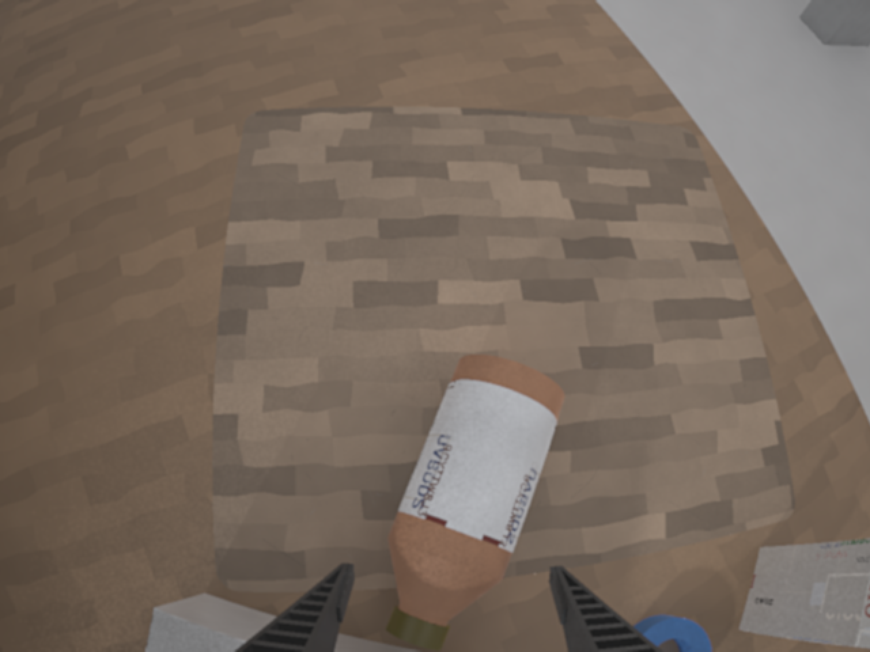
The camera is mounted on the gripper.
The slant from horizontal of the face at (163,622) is 1 deg.
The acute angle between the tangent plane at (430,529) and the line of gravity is 62 deg.
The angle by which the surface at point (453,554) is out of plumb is 88 deg.
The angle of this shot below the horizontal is 68 deg.
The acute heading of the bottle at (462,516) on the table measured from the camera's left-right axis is 68 deg.
